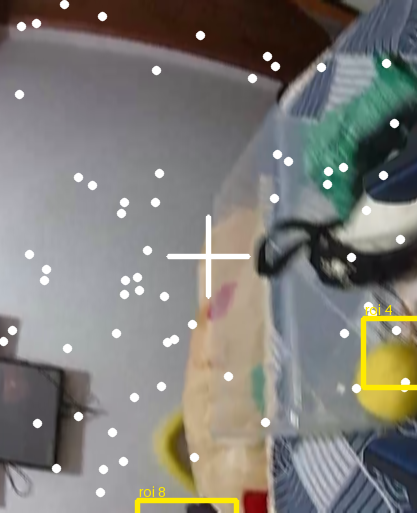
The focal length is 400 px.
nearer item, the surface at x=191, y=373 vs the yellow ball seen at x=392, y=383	yellow ball seen at x=392, y=383
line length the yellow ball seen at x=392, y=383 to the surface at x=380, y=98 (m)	0.16
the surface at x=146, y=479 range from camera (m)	1.39
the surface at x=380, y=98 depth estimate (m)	0.20
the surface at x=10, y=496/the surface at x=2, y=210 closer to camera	surface at x=10, y=496
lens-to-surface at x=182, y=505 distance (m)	1.38
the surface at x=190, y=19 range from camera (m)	2.01
